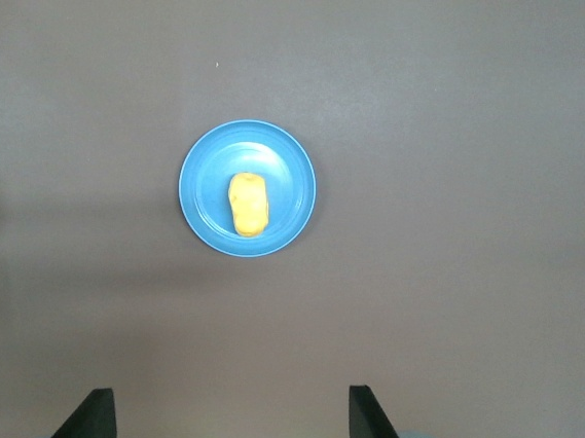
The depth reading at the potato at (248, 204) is 54.7 cm.
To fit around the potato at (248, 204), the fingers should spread 5.1 cm.
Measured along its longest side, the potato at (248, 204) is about 8.7 cm.
